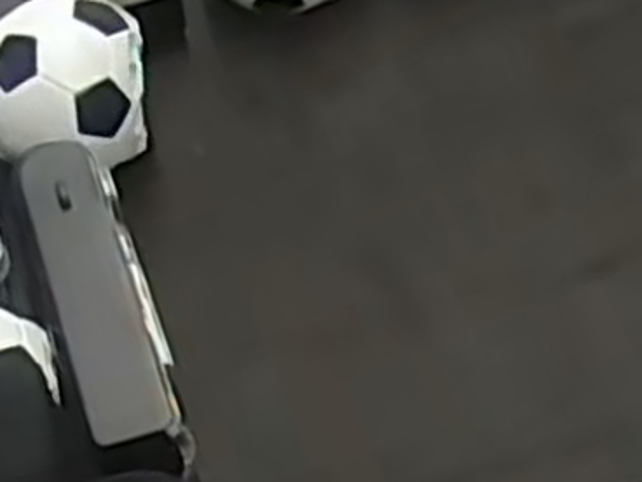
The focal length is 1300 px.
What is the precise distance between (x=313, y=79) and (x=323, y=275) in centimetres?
9.4

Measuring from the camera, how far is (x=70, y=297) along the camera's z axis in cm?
38.1

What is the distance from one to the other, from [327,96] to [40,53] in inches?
4.48

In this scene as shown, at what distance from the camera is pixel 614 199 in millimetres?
439

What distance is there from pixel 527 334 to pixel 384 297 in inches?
1.80

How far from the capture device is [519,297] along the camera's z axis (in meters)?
0.421

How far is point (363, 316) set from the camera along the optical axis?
16.54 inches

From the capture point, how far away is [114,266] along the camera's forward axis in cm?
38.3

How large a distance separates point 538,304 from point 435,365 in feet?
0.126

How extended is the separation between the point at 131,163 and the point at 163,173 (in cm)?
1.3

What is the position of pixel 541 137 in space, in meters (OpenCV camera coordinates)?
(0.075, -0.036, 0.458)

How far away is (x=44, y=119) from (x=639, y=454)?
209 mm

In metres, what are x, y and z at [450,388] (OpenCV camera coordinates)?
(0.039, 0.044, 0.403)

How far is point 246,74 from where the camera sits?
492 mm

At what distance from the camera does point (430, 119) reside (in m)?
0.465

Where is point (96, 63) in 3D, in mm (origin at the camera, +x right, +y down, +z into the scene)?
(-72, -57, 414)

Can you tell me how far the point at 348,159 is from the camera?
45.7cm

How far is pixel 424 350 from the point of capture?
1.353 ft
